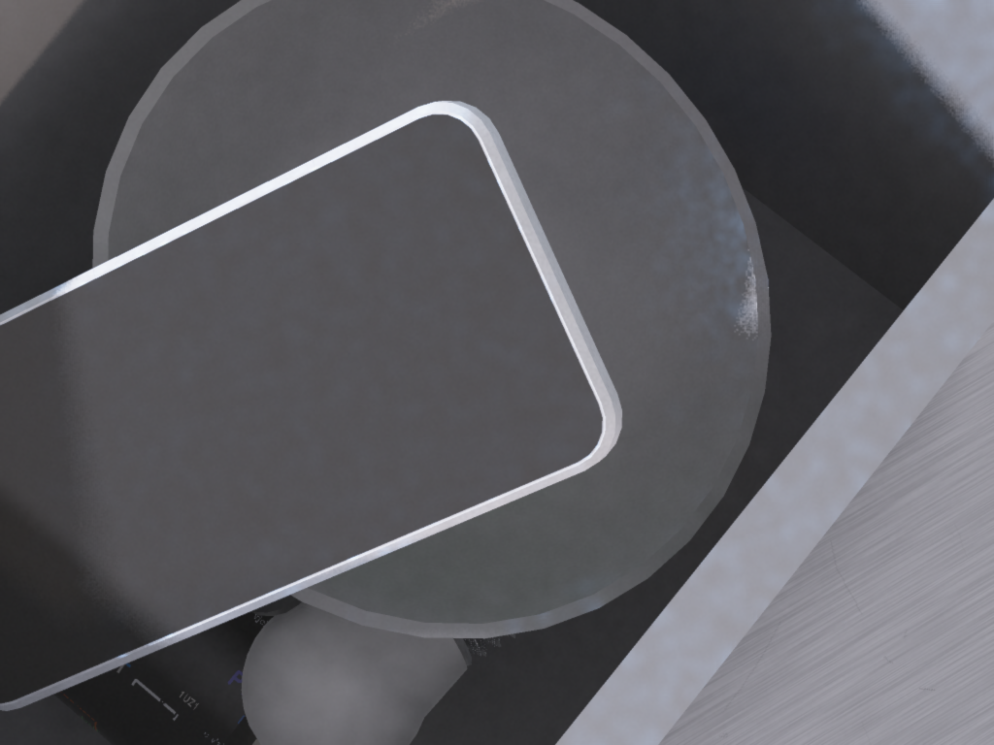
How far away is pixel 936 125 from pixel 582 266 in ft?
0.292

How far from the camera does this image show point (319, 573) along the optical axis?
0.419m

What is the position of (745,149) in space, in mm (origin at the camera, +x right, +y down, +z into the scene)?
(68, -61, 610)

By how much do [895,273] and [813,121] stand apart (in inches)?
2.56

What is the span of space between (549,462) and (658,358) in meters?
0.103

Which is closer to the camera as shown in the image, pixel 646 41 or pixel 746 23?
pixel 746 23

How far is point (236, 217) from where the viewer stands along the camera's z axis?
41.2cm

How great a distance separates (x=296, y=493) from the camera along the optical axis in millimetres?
418

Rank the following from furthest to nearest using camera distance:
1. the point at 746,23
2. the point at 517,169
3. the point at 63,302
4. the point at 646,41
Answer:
the point at 646,41 > the point at 746,23 > the point at 517,169 > the point at 63,302

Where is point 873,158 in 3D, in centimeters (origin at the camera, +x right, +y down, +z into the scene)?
(9.4, -5.4, 55.6)

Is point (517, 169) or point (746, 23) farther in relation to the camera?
point (746, 23)

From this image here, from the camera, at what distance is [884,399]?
0.397m

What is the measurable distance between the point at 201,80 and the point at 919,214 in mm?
197

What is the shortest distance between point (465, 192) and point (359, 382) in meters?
0.041

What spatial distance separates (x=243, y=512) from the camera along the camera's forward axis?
422 mm

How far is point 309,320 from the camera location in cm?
41.1

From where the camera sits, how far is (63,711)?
0.597 meters

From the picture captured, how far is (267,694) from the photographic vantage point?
0.499 m

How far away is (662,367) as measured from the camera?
0.498m

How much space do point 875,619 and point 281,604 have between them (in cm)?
18.5

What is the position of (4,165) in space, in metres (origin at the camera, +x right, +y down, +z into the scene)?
(-0.107, -0.045, 0.483)

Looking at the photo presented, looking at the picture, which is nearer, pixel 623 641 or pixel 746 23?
pixel 746 23

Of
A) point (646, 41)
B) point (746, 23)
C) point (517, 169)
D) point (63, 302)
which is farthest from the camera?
point (646, 41)
